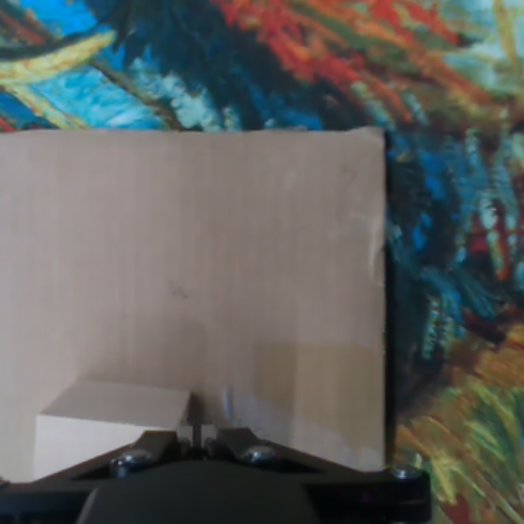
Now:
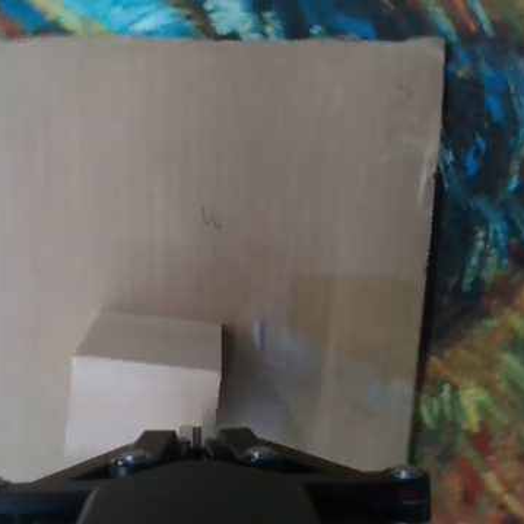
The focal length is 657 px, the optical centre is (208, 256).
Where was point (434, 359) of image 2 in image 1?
[402, 428]
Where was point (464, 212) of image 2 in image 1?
[416, 283]
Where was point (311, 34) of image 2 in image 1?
[265, 126]
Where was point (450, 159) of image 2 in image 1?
[398, 234]
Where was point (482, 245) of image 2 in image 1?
[437, 314]
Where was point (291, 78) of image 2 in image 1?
[248, 163]
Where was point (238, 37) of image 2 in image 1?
[201, 129]
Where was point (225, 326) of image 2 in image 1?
[194, 393]
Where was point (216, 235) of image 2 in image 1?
[184, 306]
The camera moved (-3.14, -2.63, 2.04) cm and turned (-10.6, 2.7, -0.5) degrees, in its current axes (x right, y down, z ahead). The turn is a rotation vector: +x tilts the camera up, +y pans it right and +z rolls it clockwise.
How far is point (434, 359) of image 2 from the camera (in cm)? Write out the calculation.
Match in image 1: (402, 428)
Lens distortion: small
With the camera's turn undone = (402, 428) rotated by (10.6, -2.7, 0.5) degrees = (362, 303)
Shift in x = 362 − 434 = -72 px
Pixels from centre = 362 − 208 = 154 px
Depth = (focal length × move right − pixels from centre × move ahead) / shift = (657 × (-3.14) − 154 × 2.04) / (-72) = (-2062.98 − 314.16) / (-72) = -2377.14 / (-72) = 33.0 cm
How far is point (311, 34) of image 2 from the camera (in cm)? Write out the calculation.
Match in image 1: (265, 126)
Lens distortion: small
With the camera's turn undone = (265, 126) rotated by (10.6, -2.7, 0.5) degrees = (238, -6)
Shift in x = 238 − 311 = -73 px
Pixels from centre = 238 − 208 = 30 px
Depth = (focal length × move right − pixels from centre × move ahead) / shift = (657 × (-3.14) − 30 × 2.04) / (-73) = (-2062.98 − 61.2) / (-73) = -2124.18 / (-73) = 29.1 cm
